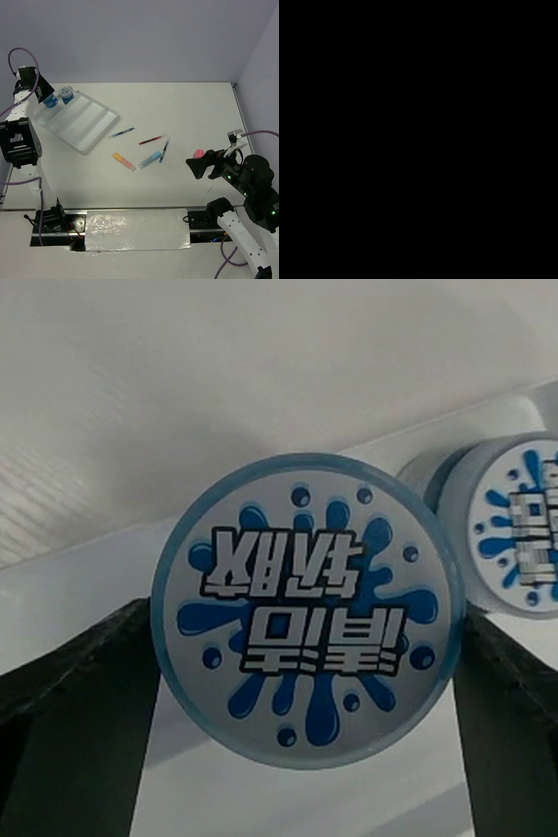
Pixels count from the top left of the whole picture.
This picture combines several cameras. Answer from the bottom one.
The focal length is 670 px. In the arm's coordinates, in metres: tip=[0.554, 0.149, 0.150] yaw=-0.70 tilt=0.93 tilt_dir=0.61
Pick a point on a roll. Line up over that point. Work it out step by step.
Roll: at (304, 609)
Going straight down, the gripper lands at: (307, 623)
Offset right in the picture ≈ -0.005 m
Offset up in the picture ≈ 0.005 m
Picture right, in the arm's axes = (cos(yaw), sin(yaw)) = (cos(-0.70), sin(-0.70)) = (0.765, -0.644)
Picture up, in the arm's axes = (-sin(yaw), cos(yaw)) = (0.644, 0.765)
Move = offset right * picture right + offset up * picture up = -0.005 * (0.765, -0.644) + 0.005 * (0.644, 0.765) = (-0.001, 0.007) m
New position = tip + move = (0.554, 0.149) + (-0.001, 0.007) = (0.553, 0.156) m
Distance to move = sqrt((-0.001)^2 + 0.007^2) = 0.007 m
Lined up before the move (within 0.02 m)? 0.007 < 0.02, so yes
